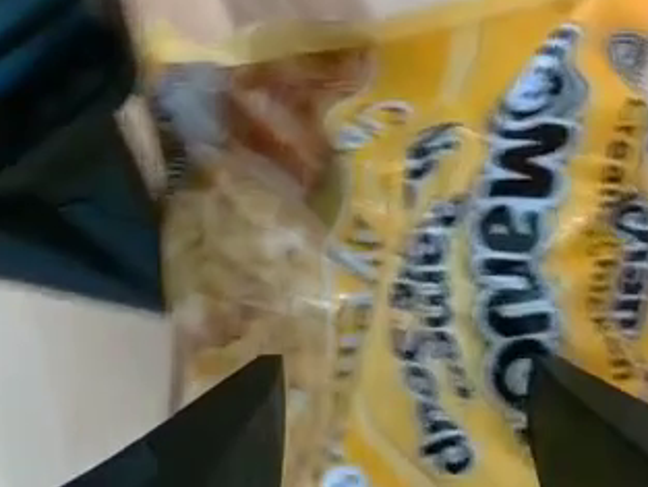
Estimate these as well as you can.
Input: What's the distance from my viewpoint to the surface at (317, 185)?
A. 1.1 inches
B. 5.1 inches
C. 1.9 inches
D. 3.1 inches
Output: B
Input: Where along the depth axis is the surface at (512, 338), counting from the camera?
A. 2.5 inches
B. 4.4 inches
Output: B
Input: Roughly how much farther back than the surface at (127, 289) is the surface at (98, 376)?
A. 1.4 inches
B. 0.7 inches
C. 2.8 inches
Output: A
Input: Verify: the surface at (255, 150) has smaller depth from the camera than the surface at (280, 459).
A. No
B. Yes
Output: A
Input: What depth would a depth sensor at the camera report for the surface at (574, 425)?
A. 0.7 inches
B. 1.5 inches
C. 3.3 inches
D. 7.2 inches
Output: C
